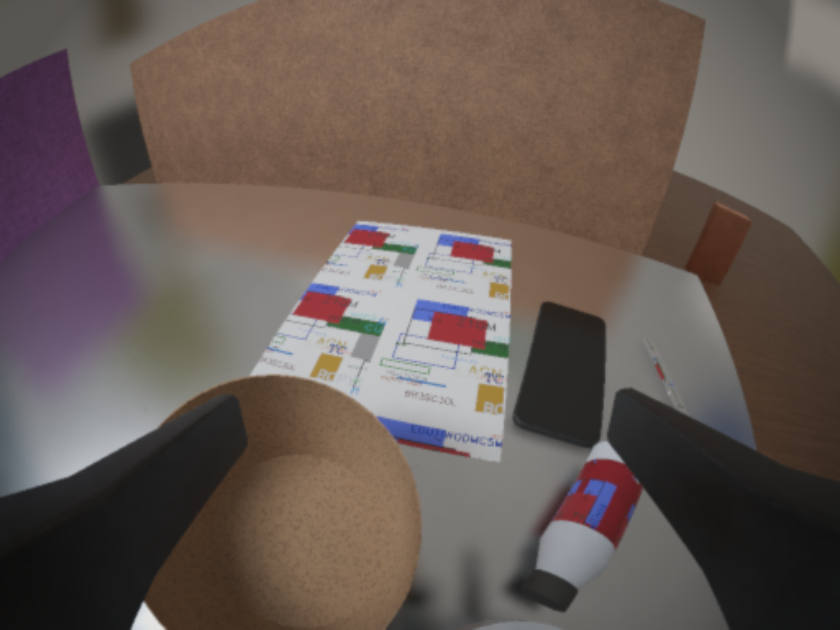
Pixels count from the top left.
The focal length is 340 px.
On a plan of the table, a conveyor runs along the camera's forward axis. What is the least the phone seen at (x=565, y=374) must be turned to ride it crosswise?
67 degrees.
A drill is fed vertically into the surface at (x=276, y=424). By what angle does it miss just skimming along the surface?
16 degrees.
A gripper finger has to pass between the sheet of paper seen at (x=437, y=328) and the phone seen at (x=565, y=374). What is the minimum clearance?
6 mm.
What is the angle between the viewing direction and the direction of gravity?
47 degrees.
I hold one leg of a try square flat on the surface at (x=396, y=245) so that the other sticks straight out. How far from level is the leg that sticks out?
90 degrees.
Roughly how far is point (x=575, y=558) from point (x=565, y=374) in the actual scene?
155 mm.
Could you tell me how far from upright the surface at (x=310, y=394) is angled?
5 degrees.
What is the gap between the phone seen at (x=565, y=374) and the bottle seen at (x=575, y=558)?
12 mm.
